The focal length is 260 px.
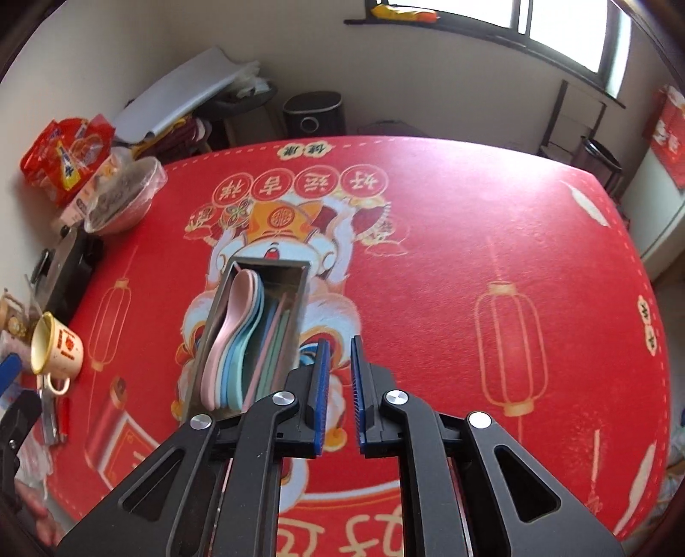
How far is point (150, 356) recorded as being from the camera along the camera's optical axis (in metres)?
0.267

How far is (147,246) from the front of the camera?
0.362 meters

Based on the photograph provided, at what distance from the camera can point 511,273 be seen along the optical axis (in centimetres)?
28.1

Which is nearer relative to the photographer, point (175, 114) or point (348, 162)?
point (348, 162)

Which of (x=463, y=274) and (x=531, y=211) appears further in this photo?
(x=531, y=211)

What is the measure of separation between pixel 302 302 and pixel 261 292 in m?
0.053

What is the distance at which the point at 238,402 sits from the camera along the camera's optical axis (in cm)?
22.3

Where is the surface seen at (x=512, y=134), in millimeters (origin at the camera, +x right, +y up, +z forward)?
(882, 760, 960)

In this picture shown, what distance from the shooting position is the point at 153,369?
259 millimetres

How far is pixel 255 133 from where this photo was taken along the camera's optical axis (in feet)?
3.379

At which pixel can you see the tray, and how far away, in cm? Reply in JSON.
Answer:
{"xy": [300, 274], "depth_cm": 27.4}

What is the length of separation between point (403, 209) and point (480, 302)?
16.1cm

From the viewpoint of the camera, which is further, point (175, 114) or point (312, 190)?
point (175, 114)

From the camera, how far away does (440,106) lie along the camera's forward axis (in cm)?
92.0

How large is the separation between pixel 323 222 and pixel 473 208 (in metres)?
0.217

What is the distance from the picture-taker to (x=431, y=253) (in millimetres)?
304

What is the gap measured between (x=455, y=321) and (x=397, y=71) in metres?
1.071

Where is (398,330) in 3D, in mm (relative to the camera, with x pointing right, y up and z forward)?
(62, -46, 263)
